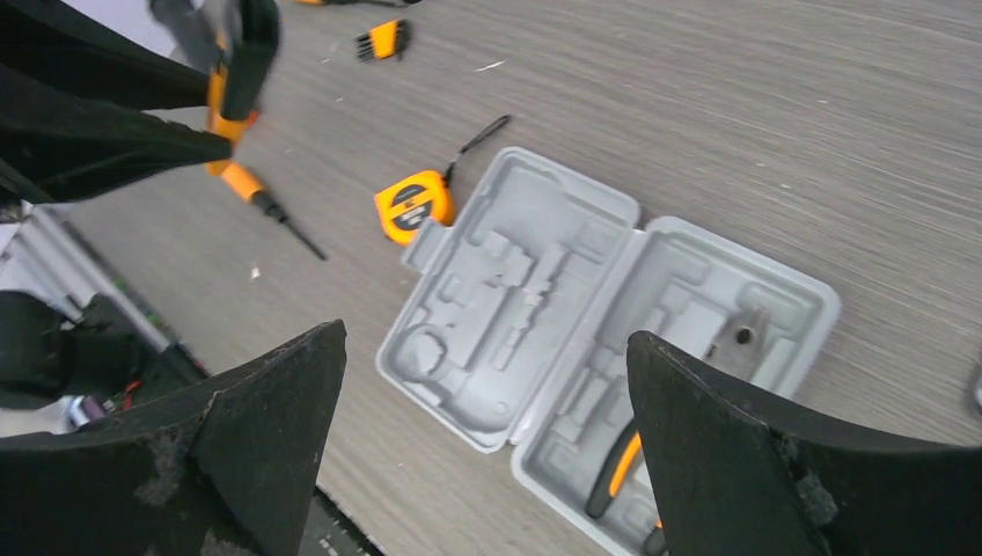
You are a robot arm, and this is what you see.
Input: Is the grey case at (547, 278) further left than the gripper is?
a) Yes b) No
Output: b)
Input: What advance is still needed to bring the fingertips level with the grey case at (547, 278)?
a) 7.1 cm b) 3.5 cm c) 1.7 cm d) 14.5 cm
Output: d)
